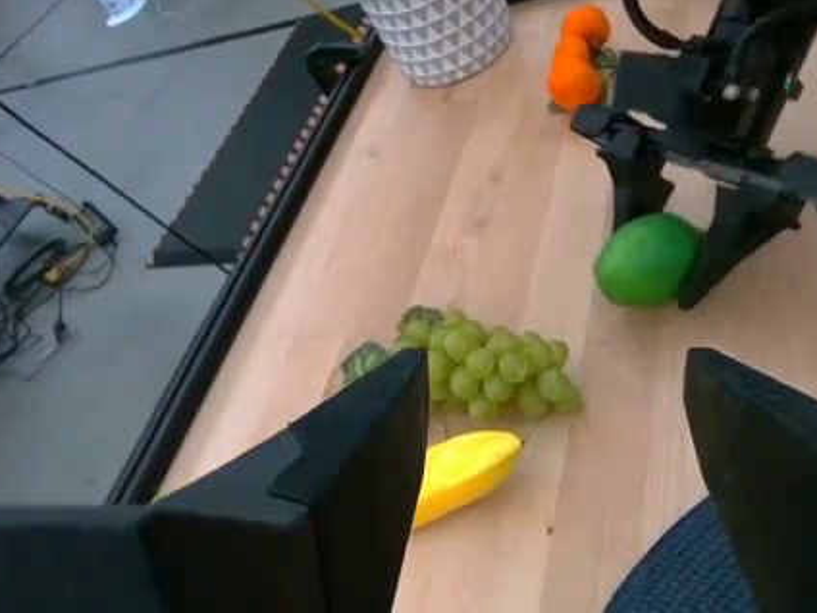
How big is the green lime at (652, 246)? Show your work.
Real size ≈ 6.0 cm
Endpoints: (622, 305), (669, 214)
Apparent size = √((669 - 622)² + (305 - 214)²) = 102 px
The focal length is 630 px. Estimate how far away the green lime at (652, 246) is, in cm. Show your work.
Distance = focal length × real size / apparent size = 630 × 6.0 / 102 = 37.1 cm
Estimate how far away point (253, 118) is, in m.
2.597
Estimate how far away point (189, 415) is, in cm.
48.5
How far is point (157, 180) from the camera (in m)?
2.627
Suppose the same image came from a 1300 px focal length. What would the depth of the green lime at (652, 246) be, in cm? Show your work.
Distance = focal length × real size / apparent size = 1300 × 6.0 / 102 = 76.5 cm
